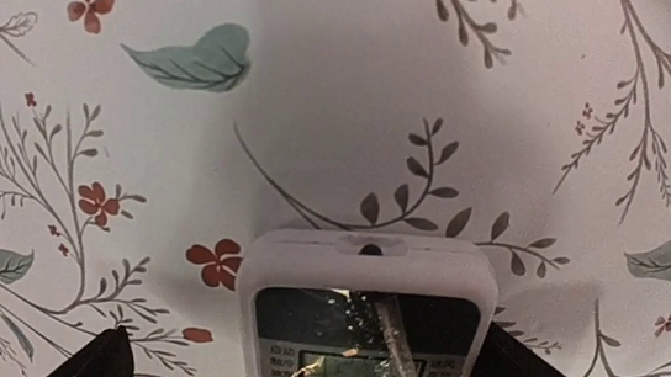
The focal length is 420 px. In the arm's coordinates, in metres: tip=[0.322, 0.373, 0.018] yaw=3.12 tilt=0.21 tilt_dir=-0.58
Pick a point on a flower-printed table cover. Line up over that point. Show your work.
Flower-printed table cover: pixel (174, 53)
Going straight down, the gripper lands at: (298, 355)
Offset right in the picture ≈ -0.025 m
Offset up in the picture ≈ 0.070 m
Picture right, in the arm's axes = (cos(yaw), sin(yaw)) = (cos(3.12), sin(3.12)) = (-1.000, 0.022)
Picture up, in the arm's axes = (-sin(yaw), cos(yaw)) = (-0.022, -1.000)
Move = offset right × picture right + offset up × picture up = -0.025 × (-1.000, 0.022) + 0.070 × (-0.022, -1.000) = (0.023, -0.071) m
Goal = tip + move = (0.322, 0.373) + (0.023, -0.071) = (0.345, 0.302) m
Length of the move = √(0.023² + (-0.071)²) = 0.075 m
Lined up before the move (within 0.02 m)? 0.075 ≥ 0.02, so no
